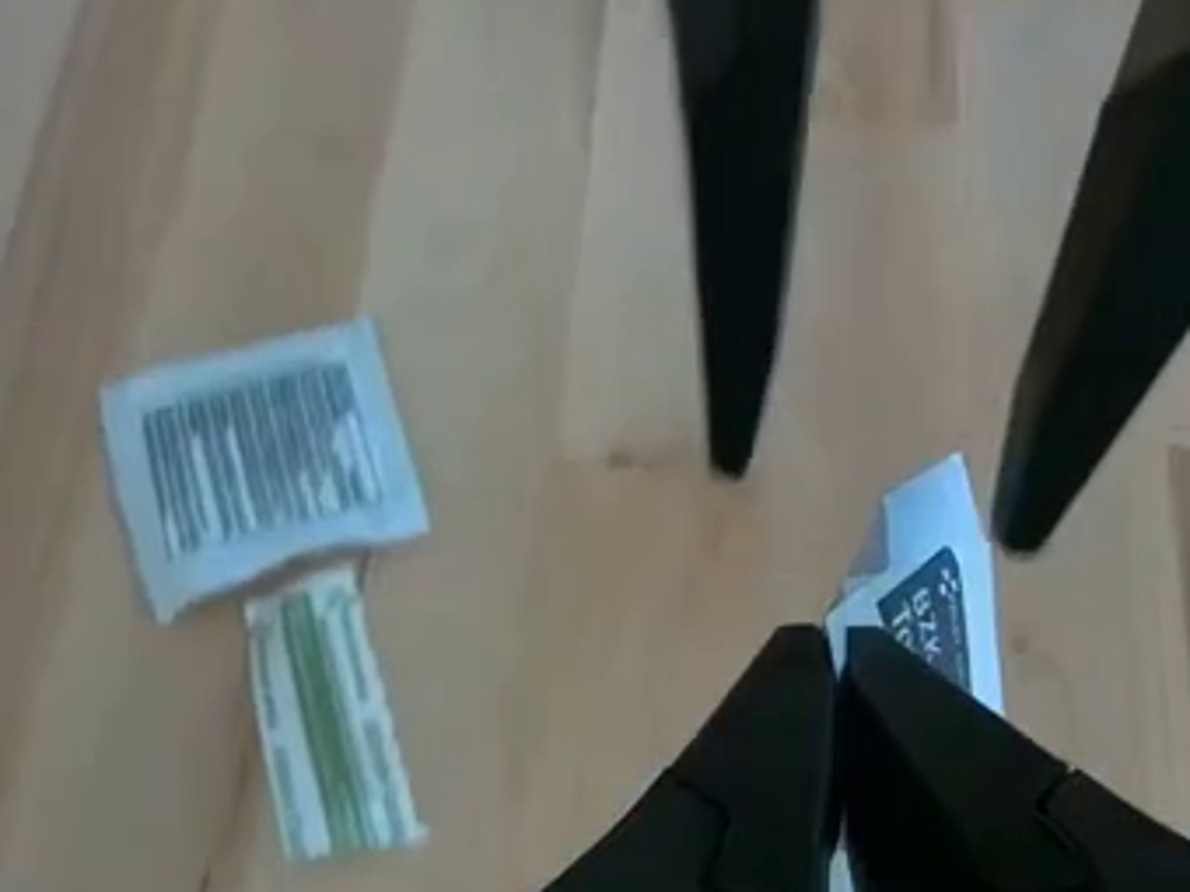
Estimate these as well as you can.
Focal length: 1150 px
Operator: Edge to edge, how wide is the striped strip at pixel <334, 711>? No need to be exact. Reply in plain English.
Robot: The real width of the striped strip at pixel <334, 711> is roughly 1 inch.
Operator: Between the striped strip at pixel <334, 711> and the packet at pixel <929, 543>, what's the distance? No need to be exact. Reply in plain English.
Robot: The Euclidean distance from the striped strip at pixel <334, 711> to the packet at pixel <929, 543> measures 5 inches.
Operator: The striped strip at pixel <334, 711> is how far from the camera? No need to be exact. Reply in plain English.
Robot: The camera is separated from the striped strip at pixel <334, 711> by 8 inches.
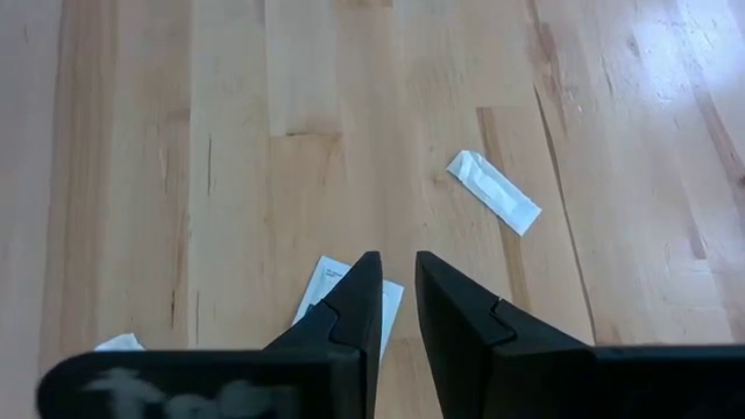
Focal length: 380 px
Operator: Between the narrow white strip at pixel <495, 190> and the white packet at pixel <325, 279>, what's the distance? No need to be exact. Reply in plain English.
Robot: The Euclidean distance from the narrow white strip at pixel <495, 190> to the white packet at pixel <325, 279> measures 5 inches.
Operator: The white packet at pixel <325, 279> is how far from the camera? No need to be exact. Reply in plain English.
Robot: The camera is separated from the white packet at pixel <325, 279> by 8 inches.
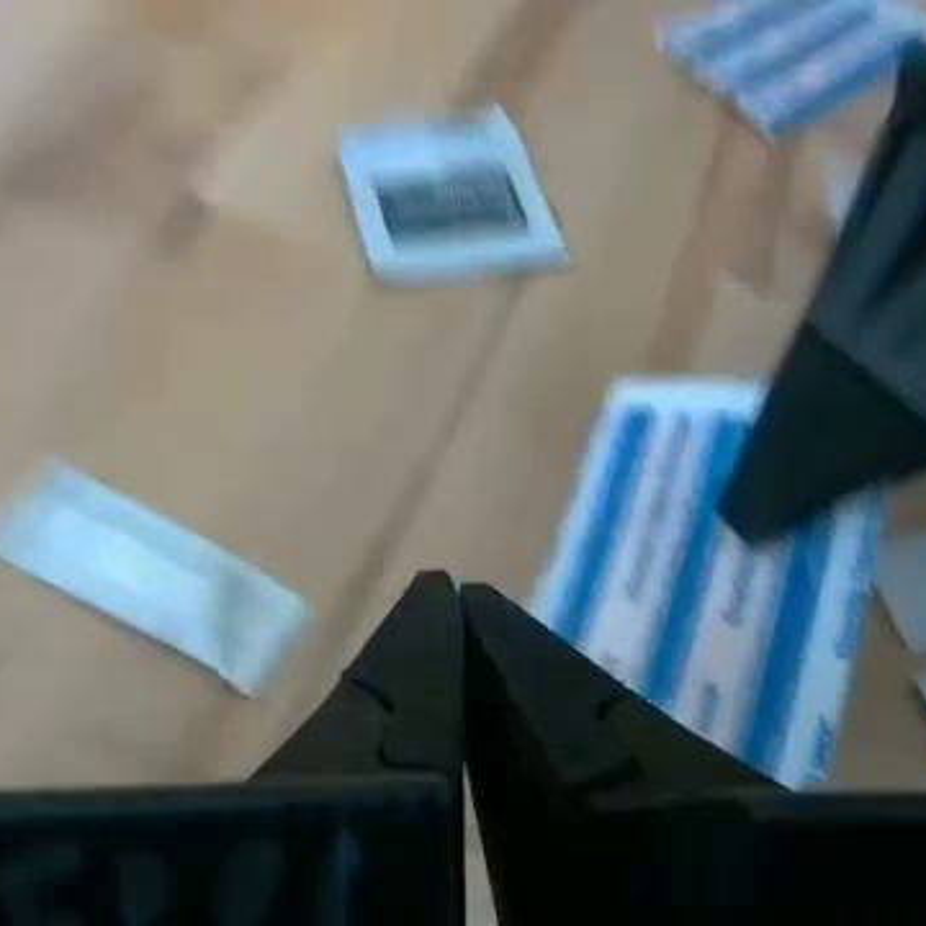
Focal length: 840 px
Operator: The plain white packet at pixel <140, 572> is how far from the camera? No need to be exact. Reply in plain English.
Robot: The camera is separated from the plain white packet at pixel <140, 572> by 6 inches.
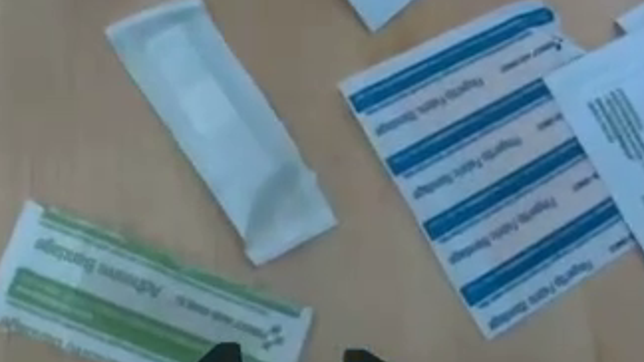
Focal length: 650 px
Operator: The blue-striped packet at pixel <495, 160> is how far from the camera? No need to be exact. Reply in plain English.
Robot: The camera is separated from the blue-striped packet at pixel <495, 160> by 6 inches.
